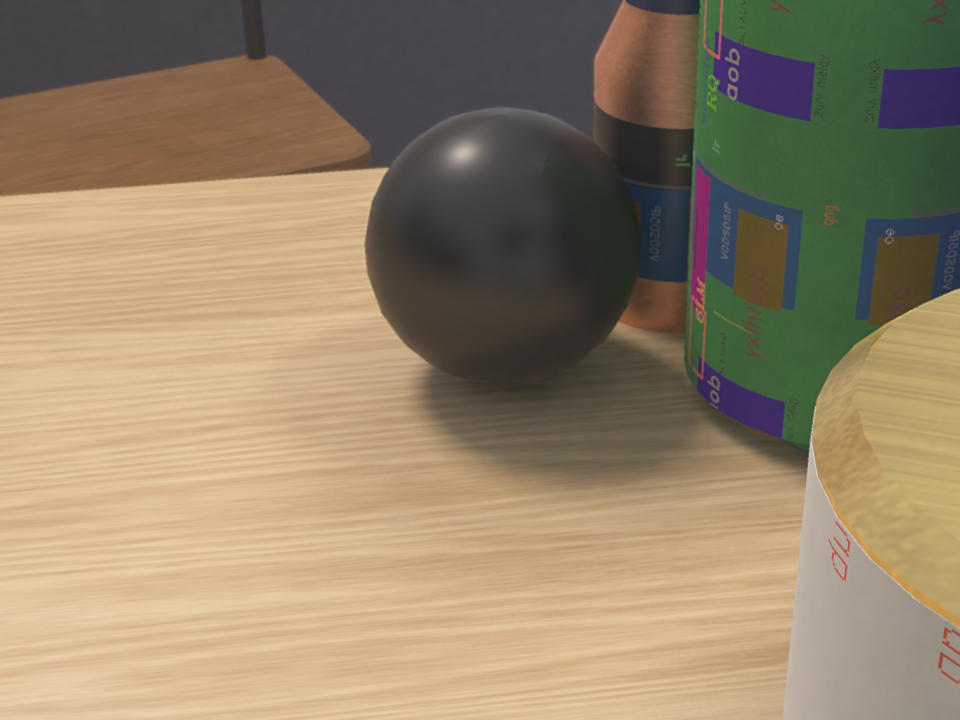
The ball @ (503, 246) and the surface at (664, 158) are 0.059 m apart.
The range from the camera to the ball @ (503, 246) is 0.317 m.
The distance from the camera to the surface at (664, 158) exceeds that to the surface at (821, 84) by 0.073 m.
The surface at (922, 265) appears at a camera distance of 0.296 m.
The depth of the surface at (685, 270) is 0.368 m.
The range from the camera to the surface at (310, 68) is 3.374 m.
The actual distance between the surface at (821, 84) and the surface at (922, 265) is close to 0.045 m.
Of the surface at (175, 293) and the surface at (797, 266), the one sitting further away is the surface at (175, 293).
